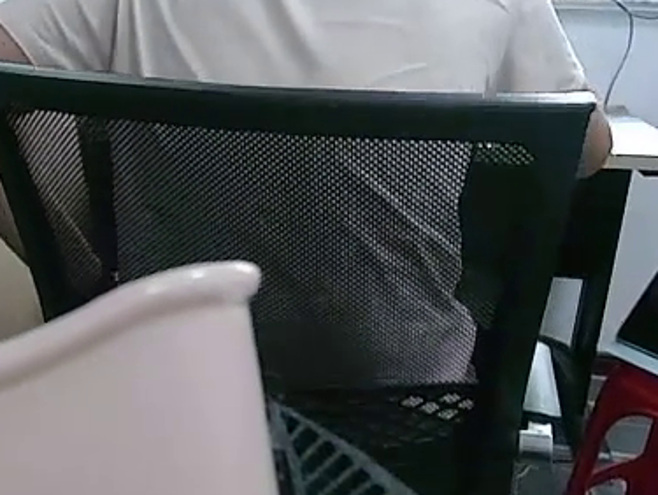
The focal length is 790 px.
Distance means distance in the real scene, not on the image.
Straight-line distance, the spot at x=627, y=395 to the spot at x=641, y=195: 72.6 centimeters.
The 3D distance between the spot at x=639, y=127 and the spot at x=413, y=387 comes to 116.8 centimeters.
In the comparison between the spot at x=641, y=195 and the spot at x=479, y=48, the closer to the camera is the spot at x=479, y=48.
